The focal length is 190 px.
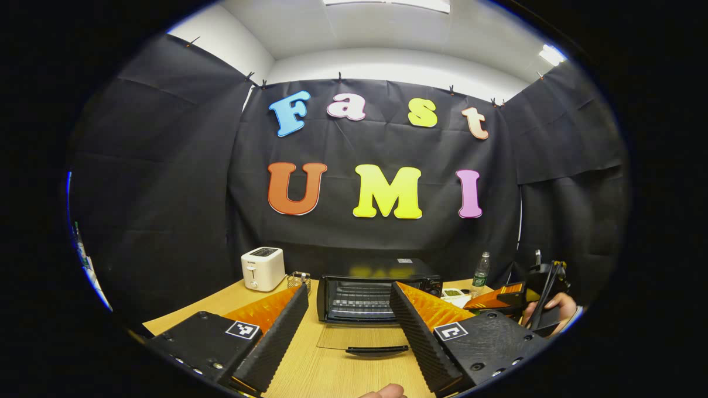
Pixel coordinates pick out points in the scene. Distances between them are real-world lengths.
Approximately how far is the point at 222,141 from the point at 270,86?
1.783ft

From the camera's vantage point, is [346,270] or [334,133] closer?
[346,270]

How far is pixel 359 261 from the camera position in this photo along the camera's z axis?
0.57 metres

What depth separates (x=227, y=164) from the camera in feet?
2.65

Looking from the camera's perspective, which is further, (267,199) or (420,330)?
(267,199)

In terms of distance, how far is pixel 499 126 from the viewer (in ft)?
2.84

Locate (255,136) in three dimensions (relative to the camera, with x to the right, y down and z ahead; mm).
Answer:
(-550, -404, 887)

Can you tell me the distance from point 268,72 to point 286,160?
42.38 inches

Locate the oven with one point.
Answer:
(376, 289)

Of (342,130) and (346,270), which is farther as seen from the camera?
(342,130)

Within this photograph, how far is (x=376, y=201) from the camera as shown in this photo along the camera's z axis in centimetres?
86.7

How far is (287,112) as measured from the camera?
3.056ft

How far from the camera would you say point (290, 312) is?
9.5 cm

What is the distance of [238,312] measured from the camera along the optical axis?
0.08 m

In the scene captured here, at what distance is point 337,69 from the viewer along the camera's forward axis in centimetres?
106.8

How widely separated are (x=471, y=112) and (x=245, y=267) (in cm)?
152.3

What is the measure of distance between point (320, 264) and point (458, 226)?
71.8cm

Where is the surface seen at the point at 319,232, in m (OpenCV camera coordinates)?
(-0.160, 0.173, 0.843)
